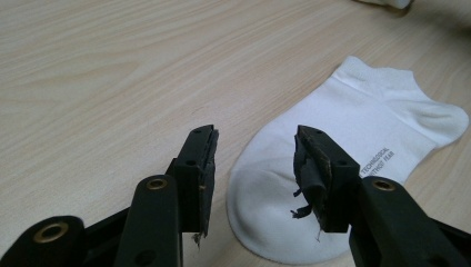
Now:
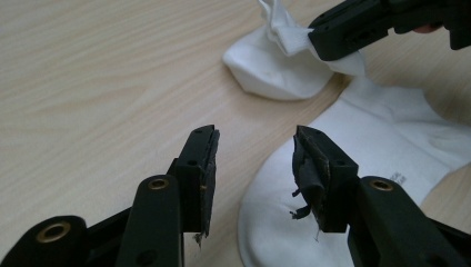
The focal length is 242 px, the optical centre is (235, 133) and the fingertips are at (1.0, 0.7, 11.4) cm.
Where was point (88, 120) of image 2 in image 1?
[80, 93]
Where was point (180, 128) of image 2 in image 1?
[172, 102]
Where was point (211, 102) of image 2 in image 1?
[204, 79]
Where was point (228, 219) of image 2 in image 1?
[217, 188]
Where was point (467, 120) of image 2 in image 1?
[455, 101]
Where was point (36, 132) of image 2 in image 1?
[26, 103]
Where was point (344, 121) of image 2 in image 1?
[335, 99]
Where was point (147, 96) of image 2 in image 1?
[140, 71]
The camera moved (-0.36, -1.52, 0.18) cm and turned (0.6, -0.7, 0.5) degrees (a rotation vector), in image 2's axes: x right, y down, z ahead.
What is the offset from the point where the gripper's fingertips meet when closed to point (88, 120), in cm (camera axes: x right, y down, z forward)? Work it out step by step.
In image 1: (80, 93)
Lens distortion: small
With the camera's turn undone = (80, 93) rotated by (-0.6, 0.7, -0.5) degrees = (84, 97)
Parallax in y = 97 - 120 = -23 px
Pixels from centre = 97 - 133 = -36 px
Depth = (focal length * move down - pixels from centre * move ahead) / parallax = (242 * (-1.52) - (-36) * 0.18) / (-23) = (-367.84 - (-6.48)) / (-23) = -361.36 / (-23) = 15.7 cm
Right of the camera = (x - centre x) * depth / focal length = (88 - 235) * 15.7 / 242 = -9.5 cm
Down from the camera = (y - centre y) * depth / focal length = (120 - 133) * 15.7 / 242 = -0.8 cm
From the fingertips = (right, down, depth) - fingertips = (-9.5, -0.8, 15.7) - (1.0, 0.7, 11.4) = (-10.5, -1.5, 4.3) cm
If I closed now, would that point be between the fingertips? no
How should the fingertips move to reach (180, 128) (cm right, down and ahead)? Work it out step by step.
In image 1: (172, 102)
Lens distortion: small
With the camera's turn undone = (172, 102) rotated by (-0.6, 0.7, -0.5) degrees = (175, 105)
Parallax in y = 105 - 128 = -23 px
Pixels from centre = 105 - 133 = -28 px
Depth = (focal length * move down - pixels from centre * move ahead) / parallax = (242 * (-1.52) - (-28) * 0.18) / (-23) = (-367.84 - (-5.04)) / (-23) = -362.8 / (-23) = 15.8 cm
Right of the camera = (x - centre x) * depth / focal length = (180 - 235) * 15.8 / 242 = -3.6 cm
Down from the camera = (y - centre y) * depth / focal length = (128 - 133) * 15.8 / 242 = -0.3 cm
From the fingertips = (right, down, depth) - fingertips = (-3.6, -0.3, 15.8) - (1.0, 0.7, 11.4) = (-4.6, -1.0, 4.4) cm
If I closed now, would that point be between the fingertips? no
